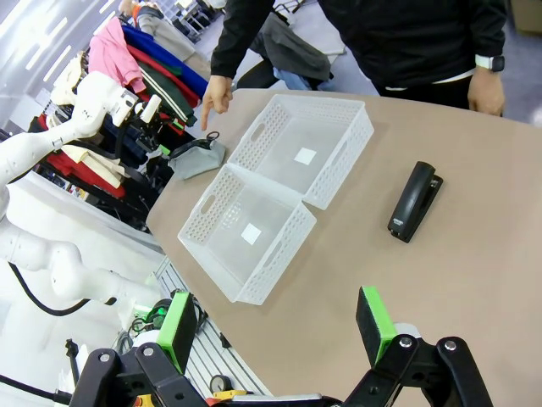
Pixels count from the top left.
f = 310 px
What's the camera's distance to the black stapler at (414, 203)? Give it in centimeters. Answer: 41.5
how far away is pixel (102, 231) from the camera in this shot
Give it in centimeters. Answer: 192.5
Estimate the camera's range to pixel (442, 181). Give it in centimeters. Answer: 43.2
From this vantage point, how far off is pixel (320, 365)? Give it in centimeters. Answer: 42.8
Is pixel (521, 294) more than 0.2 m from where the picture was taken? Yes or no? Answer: yes
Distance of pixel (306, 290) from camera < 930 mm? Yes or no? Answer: yes
